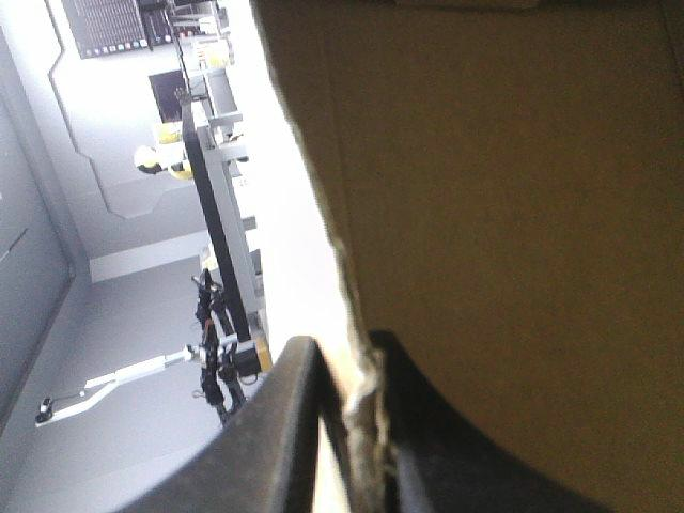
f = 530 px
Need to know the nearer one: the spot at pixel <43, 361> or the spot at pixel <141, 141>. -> spot at pixel <43, 361>
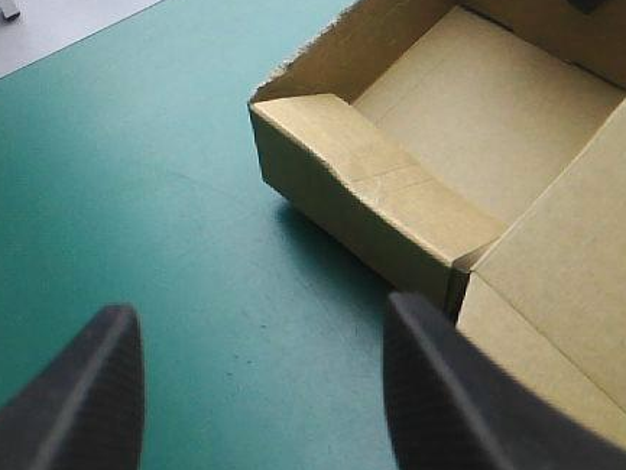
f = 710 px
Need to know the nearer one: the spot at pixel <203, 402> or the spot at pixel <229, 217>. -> spot at pixel <203, 402>
